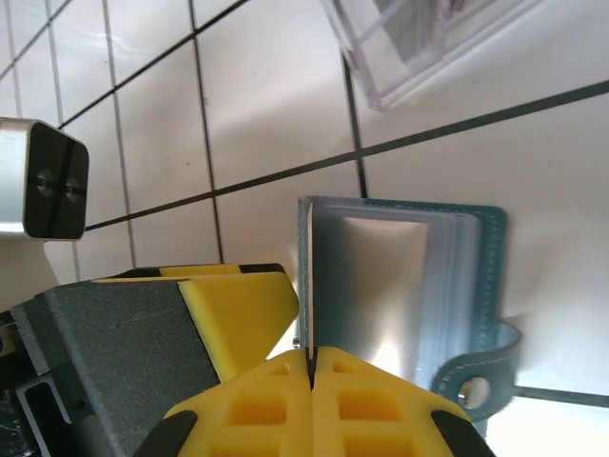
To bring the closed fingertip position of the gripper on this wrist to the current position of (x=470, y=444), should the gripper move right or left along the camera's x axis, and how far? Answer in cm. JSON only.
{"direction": "right", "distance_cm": 2.2}

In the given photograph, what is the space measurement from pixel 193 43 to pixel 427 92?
15.7 cm

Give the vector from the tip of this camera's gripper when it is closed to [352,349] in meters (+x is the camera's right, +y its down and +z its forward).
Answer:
(0.020, 0.019, 0.076)

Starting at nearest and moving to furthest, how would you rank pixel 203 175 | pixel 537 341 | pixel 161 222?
1. pixel 537 341
2. pixel 203 175
3. pixel 161 222

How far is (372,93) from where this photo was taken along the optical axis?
0.164 m

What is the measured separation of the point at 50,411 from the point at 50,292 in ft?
0.117

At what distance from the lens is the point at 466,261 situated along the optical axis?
0.142 m

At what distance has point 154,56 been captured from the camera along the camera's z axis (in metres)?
0.257

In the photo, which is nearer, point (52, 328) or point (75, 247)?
point (52, 328)

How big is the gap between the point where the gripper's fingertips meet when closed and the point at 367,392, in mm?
26

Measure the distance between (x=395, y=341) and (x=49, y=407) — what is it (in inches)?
4.86

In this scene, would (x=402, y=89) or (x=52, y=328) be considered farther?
(x=402, y=89)

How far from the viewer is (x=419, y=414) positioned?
61 mm

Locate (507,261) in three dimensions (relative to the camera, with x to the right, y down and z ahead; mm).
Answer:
(74, 10, 136)

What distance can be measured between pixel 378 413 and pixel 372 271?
0.307 feet

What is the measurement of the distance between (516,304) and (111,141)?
0.976 ft

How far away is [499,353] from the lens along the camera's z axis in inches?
5.22

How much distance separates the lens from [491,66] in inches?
5.34

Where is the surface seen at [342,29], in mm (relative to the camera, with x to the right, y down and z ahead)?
(17, -93, 171)

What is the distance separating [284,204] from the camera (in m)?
0.197

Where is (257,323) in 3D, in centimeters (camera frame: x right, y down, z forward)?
(-1.5, 2.8, 11.7)

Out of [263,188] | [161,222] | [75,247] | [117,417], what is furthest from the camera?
[75,247]

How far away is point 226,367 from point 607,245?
0.407 ft

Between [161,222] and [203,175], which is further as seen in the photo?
[161,222]

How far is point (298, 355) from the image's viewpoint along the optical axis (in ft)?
0.279

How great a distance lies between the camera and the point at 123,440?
0.320 ft

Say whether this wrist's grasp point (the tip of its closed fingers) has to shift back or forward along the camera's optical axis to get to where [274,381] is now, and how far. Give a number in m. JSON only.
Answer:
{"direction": "back", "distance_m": 0.019}
